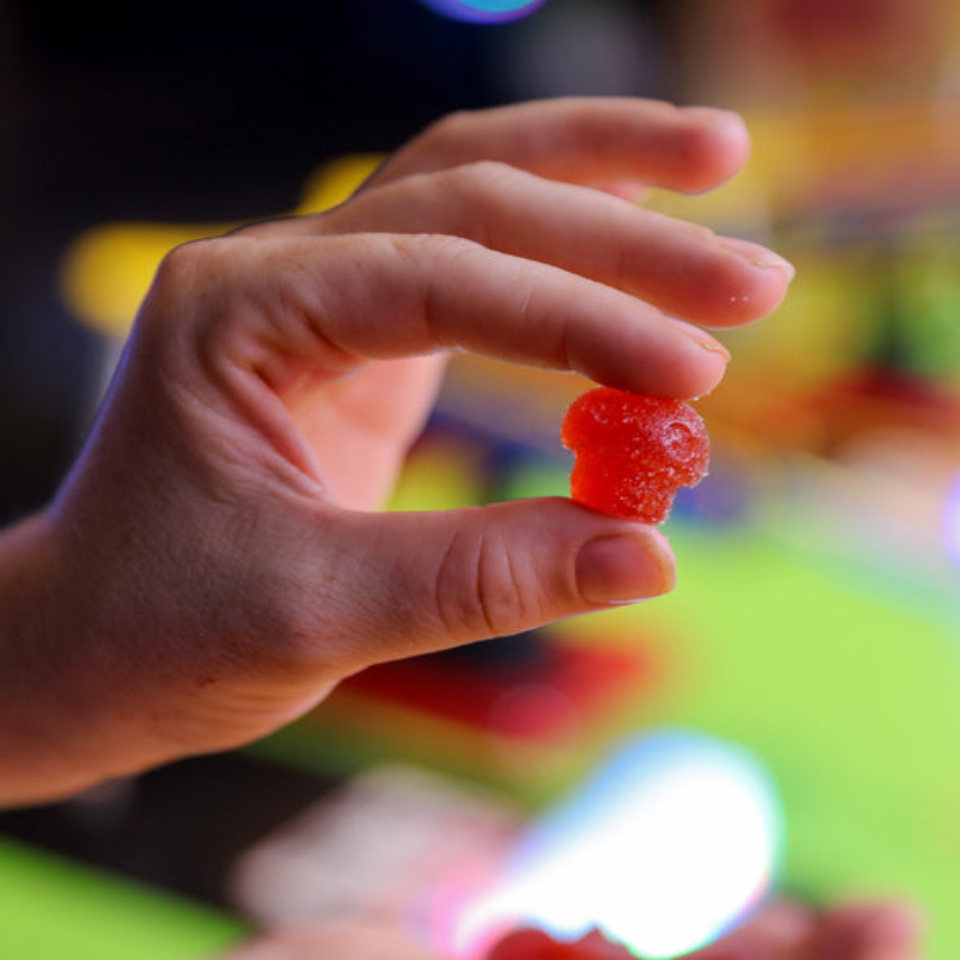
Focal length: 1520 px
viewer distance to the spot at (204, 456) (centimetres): 26
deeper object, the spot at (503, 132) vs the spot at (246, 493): spot at (503, 132)
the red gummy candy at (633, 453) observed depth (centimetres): 25
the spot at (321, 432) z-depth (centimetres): 32
